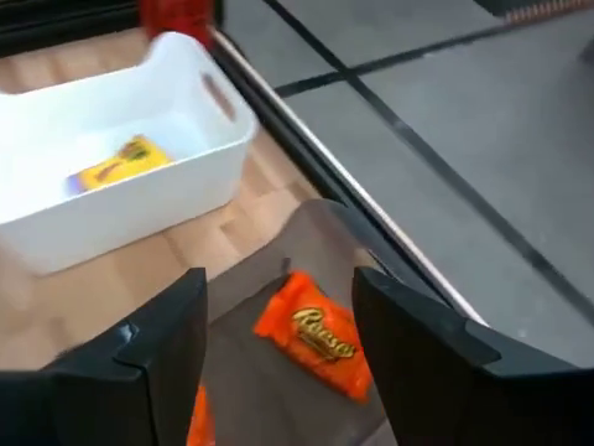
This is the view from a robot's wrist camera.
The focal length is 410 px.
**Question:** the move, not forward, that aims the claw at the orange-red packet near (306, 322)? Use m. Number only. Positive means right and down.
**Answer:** [+0.025, +0.103]

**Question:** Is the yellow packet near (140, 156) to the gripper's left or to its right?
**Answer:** left

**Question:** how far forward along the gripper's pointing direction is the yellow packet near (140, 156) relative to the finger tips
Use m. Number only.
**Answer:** 0.239

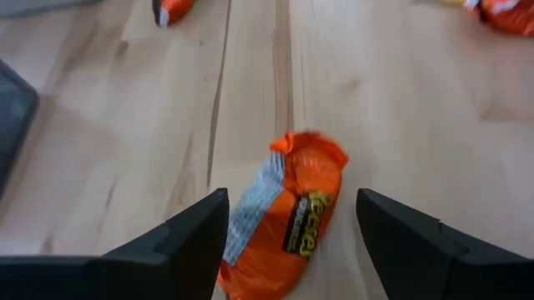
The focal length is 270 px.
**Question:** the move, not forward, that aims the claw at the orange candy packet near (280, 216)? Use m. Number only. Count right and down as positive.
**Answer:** [-0.006, +0.004]

